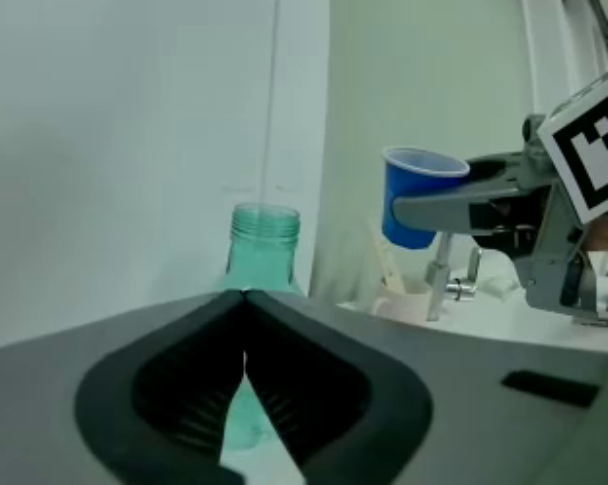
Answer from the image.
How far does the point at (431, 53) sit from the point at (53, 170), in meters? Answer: It's about 0.928 m.
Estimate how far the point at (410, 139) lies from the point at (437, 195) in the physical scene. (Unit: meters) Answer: Roughly 0.585 m in a straight line.
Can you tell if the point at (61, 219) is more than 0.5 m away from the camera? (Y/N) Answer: N
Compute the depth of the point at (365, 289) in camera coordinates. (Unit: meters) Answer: About 0.536 m from the camera.
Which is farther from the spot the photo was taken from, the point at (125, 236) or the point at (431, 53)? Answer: That would be the point at (431, 53).
